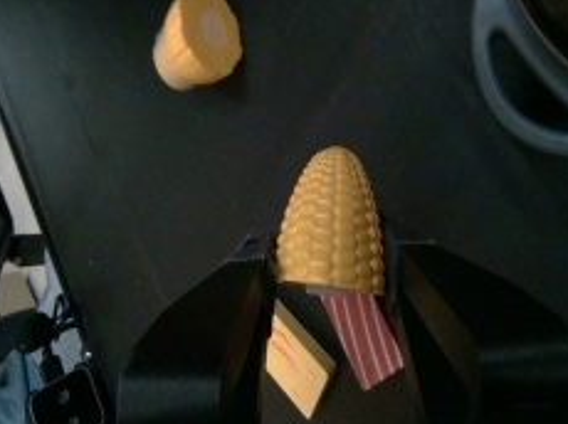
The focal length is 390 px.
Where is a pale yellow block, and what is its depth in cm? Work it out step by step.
Pixel: (297, 363)
Edge pixels: (275, 376), (313, 341)
Size in the image = √((313 − 275)² + (376 − 341)²) = 52 px
Real size ≈ 2.7 cm
Distance = focal length × real size / size in the image = 390 × 2.7 / 52 = 20.2 cm
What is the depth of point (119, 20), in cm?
28.9
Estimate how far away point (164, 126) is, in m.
0.266
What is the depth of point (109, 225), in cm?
30.4
